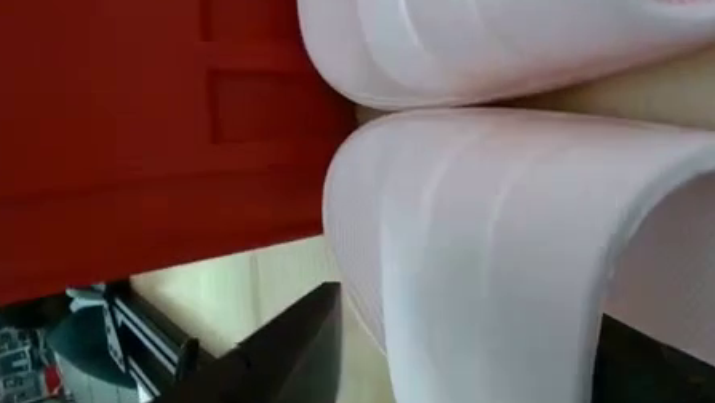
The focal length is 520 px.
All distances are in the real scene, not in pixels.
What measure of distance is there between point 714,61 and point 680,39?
0.018 metres

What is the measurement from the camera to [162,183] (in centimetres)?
17.6

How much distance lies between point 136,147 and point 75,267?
1.67 inches

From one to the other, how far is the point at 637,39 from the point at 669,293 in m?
0.063

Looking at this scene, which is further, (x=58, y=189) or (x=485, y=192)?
(x=58, y=189)

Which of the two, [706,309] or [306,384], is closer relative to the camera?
[306,384]

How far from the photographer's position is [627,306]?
12.8cm

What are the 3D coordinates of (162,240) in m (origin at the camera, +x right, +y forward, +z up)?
(-0.066, 0.179, -0.013)

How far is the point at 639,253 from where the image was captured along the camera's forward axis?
0.127 metres

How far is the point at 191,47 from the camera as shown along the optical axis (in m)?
0.175

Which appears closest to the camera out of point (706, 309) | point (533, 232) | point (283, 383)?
point (283, 383)

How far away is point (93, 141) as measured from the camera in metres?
0.162

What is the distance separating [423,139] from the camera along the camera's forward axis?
0.421ft

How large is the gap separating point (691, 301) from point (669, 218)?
20 mm

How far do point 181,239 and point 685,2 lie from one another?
0.523 feet

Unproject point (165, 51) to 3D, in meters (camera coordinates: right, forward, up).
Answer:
(-0.063, 0.173, 0.049)

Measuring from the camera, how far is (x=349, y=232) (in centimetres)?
15.8

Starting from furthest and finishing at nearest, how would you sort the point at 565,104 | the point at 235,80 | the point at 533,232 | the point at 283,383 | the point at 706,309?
the point at 235,80
the point at 565,104
the point at 706,309
the point at 533,232
the point at 283,383

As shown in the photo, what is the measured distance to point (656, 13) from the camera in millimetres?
96

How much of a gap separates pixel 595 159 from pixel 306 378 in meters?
0.062

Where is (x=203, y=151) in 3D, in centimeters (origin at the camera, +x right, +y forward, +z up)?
(-5.3, 18.2, 1.8)

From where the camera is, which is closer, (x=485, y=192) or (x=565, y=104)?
(x=485, y=192)

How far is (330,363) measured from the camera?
0.295ft
